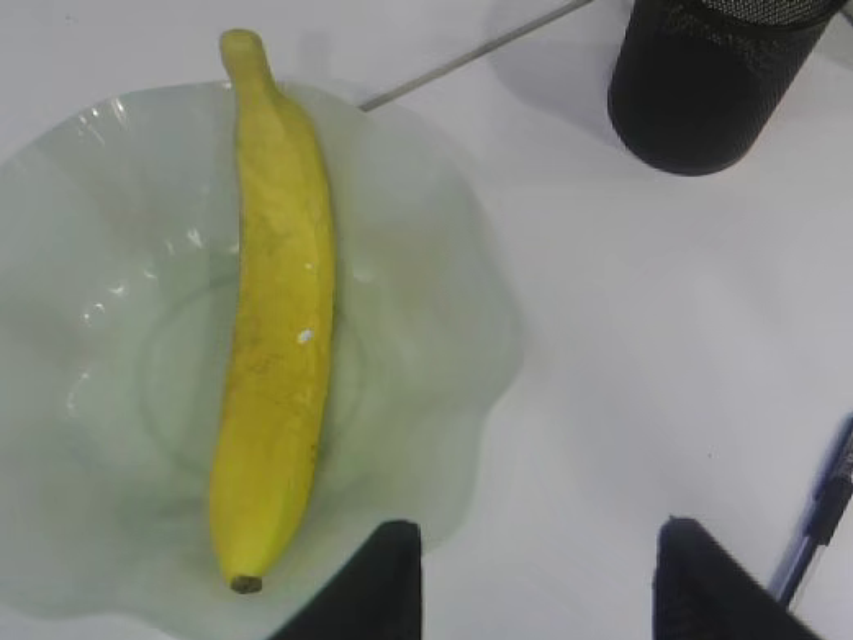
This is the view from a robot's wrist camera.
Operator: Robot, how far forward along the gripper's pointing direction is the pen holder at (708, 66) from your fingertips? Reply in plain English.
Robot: 0.248 m in the pointing direction.
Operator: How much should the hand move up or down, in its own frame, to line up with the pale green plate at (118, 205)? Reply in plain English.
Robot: 0.016 m up.
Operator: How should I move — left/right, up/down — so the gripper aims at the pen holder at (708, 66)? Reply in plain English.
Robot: Shift it 0.070 m right and 0.068 m up.
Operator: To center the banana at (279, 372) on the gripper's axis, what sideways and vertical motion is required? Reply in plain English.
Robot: Go 0.095 m left and 0.038 m down.
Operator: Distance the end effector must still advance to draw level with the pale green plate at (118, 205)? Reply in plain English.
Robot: 0.226 m along the approach axis.
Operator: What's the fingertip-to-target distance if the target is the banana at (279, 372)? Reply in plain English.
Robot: Around 0.206 m to the banana at (279, 372).
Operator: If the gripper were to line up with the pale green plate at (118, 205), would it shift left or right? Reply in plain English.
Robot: That's left.
